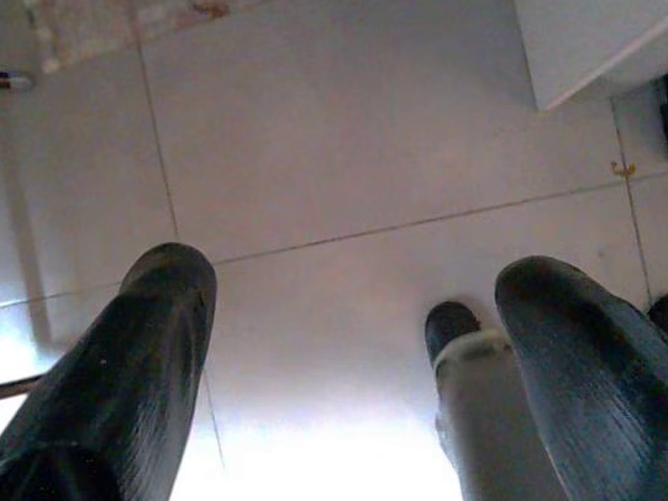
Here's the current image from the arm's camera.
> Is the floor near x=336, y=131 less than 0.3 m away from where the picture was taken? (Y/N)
N
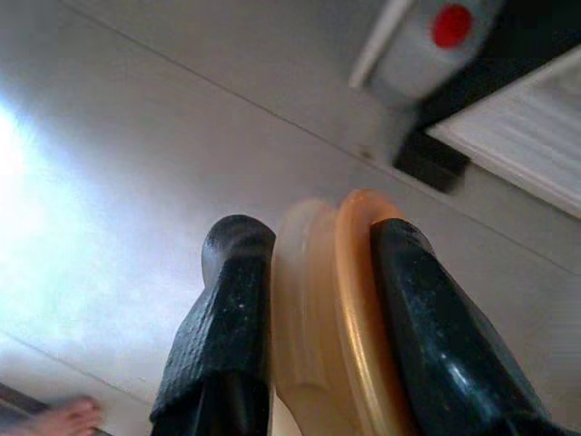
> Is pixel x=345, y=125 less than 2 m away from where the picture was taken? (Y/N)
Y
